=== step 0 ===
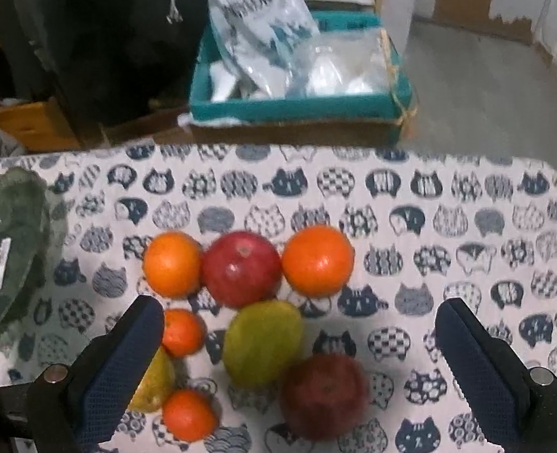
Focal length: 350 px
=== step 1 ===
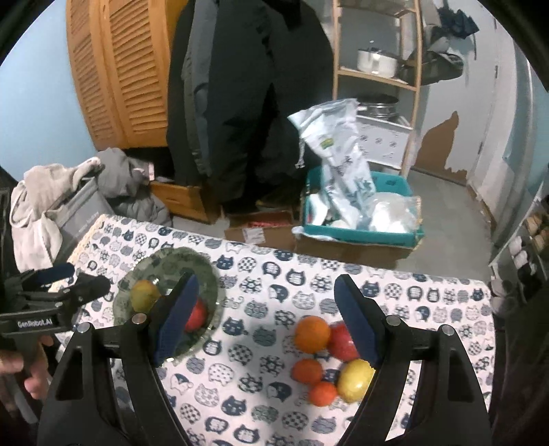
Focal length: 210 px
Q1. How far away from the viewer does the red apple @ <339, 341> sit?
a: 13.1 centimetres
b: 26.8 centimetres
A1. b

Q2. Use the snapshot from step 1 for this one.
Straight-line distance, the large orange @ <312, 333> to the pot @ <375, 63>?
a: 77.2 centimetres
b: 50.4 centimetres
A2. a

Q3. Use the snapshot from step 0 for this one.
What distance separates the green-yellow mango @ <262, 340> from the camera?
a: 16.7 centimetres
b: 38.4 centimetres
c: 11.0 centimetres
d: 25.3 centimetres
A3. d

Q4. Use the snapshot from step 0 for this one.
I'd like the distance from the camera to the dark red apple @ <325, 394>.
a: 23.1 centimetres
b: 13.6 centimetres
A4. a

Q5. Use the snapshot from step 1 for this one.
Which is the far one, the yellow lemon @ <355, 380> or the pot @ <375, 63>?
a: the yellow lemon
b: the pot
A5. b

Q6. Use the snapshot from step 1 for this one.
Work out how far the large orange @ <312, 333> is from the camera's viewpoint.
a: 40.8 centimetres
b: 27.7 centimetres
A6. b

